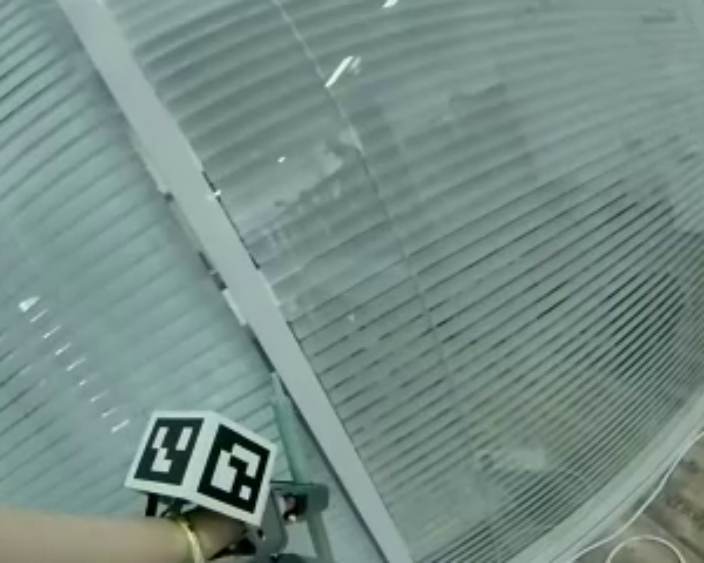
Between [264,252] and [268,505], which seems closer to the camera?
[268,505]

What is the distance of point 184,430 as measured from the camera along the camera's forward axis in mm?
209

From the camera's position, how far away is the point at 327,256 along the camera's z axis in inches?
14.97

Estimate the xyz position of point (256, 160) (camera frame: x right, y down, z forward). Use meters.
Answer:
(-0.089, -0.122, 0.348)

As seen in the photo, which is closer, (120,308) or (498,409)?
(120,308)

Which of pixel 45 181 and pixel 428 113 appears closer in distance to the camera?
pixel 45 181

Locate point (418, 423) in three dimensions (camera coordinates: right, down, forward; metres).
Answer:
(0.093, 0.180, 0.441)

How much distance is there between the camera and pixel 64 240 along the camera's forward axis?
0.292m

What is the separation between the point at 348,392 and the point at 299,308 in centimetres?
11.7

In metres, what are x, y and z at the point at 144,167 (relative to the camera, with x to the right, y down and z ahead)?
(-0.196, -0.122, 0.319)

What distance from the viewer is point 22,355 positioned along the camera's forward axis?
274 millimetres

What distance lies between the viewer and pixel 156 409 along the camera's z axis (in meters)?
0.334

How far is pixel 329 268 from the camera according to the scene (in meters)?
0.382

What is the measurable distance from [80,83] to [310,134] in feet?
0.783

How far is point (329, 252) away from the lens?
381 mm

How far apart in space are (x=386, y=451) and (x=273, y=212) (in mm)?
321

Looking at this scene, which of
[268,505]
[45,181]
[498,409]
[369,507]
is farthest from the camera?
[498,409]

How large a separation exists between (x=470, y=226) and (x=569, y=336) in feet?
0.813

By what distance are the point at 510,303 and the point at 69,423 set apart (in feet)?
1.854

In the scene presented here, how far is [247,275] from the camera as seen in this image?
32.3cm

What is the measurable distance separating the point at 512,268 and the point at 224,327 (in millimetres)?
362

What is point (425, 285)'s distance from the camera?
16.65 inches

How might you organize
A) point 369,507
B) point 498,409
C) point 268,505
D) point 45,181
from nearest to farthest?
point 268,505 < point 45,181 < point 369,507 < point 498,409
